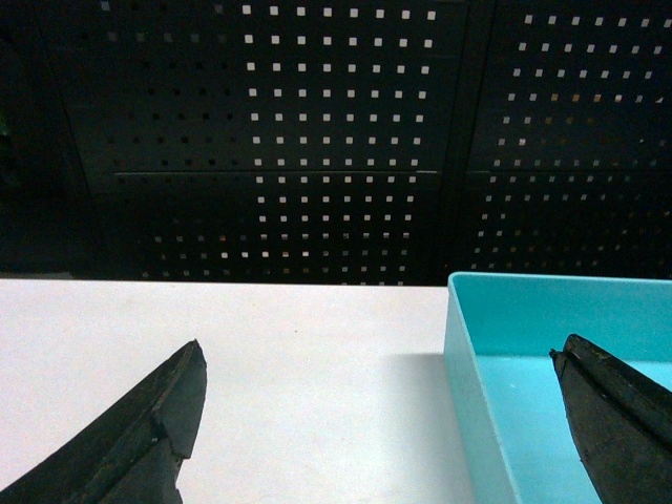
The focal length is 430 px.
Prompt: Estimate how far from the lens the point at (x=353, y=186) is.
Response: That's 0.747 m.

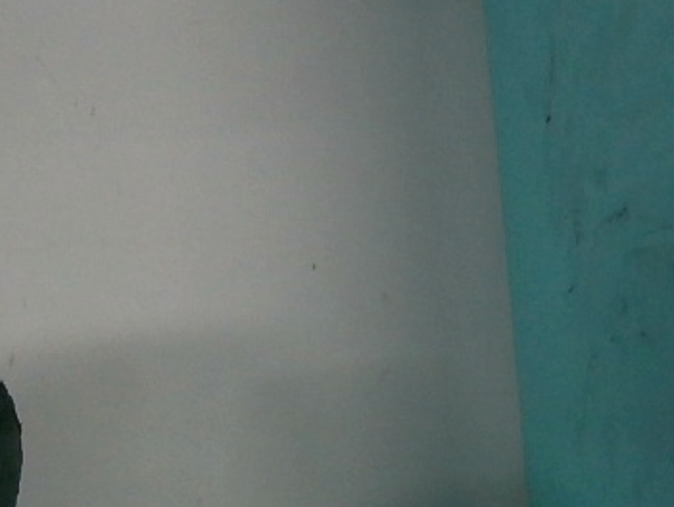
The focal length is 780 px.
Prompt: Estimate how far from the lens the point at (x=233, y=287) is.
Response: That's 0.168 m.

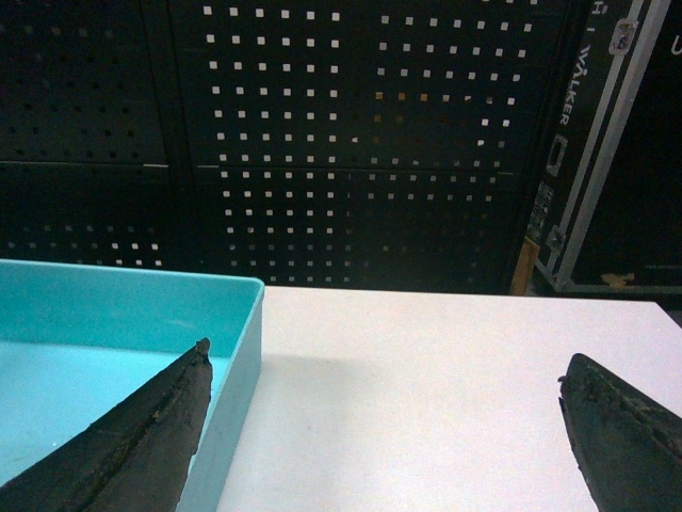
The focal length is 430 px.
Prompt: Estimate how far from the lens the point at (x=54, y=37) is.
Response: That's 0.628 m.

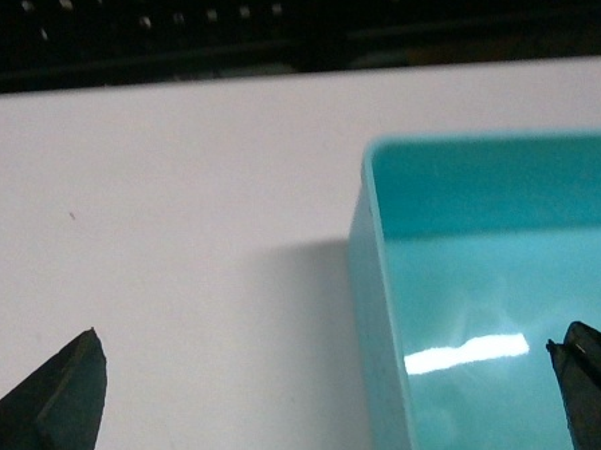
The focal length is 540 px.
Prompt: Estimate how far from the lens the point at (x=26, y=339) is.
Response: That's 0.277 m.

